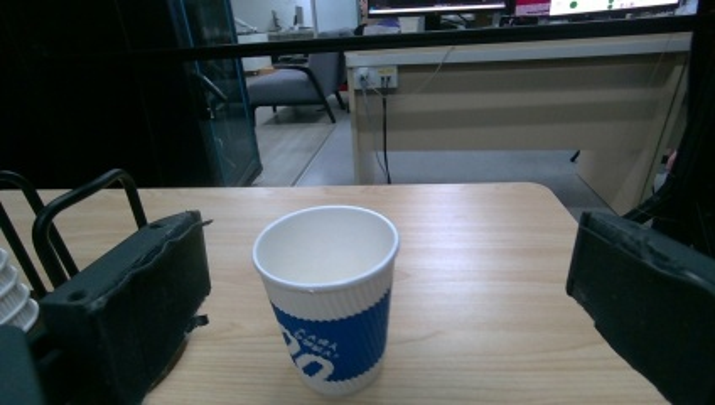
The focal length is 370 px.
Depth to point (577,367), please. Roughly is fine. approximately 9 inches
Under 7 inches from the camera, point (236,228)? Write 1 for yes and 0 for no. 0
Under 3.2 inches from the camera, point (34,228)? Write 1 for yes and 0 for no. 0
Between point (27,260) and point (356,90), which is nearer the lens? point (27,260)
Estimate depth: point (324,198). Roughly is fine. approximately 18 inches
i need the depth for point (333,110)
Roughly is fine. approximately 144 inches
